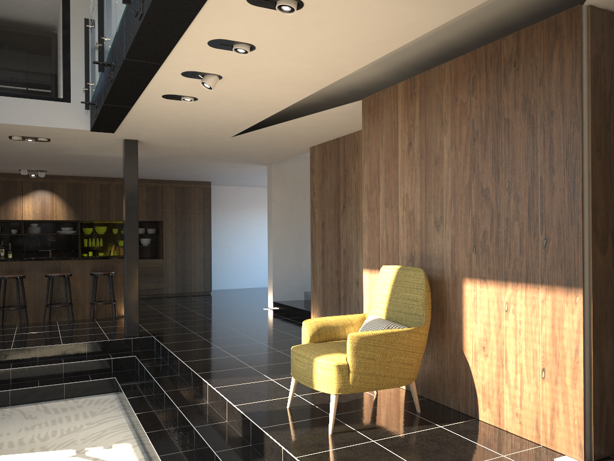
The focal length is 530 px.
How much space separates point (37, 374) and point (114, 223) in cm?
625

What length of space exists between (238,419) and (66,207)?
8811 millimetres

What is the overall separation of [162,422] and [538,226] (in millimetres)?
3652

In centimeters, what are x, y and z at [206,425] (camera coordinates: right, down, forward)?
(-81, 152, 430)

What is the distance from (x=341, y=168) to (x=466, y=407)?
396 centimetres

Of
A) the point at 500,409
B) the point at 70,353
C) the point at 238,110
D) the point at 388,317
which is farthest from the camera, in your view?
the point at 70,353

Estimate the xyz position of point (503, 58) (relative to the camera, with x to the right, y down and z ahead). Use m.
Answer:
(1.35, -1.22, 3.63)

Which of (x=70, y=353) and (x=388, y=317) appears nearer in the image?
(x=388, y=317)

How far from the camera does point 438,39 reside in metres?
4.53

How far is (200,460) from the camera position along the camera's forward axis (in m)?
4.06

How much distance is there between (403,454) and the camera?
3.26 metres

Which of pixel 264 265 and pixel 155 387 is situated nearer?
pixel 155 387

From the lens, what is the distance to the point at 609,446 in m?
3.20

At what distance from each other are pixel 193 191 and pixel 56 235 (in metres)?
3.20

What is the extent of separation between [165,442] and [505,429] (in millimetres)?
2687

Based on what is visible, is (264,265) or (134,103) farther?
(264,265)

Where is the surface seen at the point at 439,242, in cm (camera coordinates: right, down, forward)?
(106, 4, 423)

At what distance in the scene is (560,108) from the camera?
3.24 m

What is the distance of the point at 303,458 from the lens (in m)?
3.21

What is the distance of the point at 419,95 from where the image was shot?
175 inches

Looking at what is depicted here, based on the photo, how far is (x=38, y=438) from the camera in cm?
503

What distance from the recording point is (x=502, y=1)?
3.80m

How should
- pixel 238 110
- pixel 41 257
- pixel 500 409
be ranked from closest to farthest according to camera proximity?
1. pixel 500 409
2. pixel 238 110
3. pixel 41 257
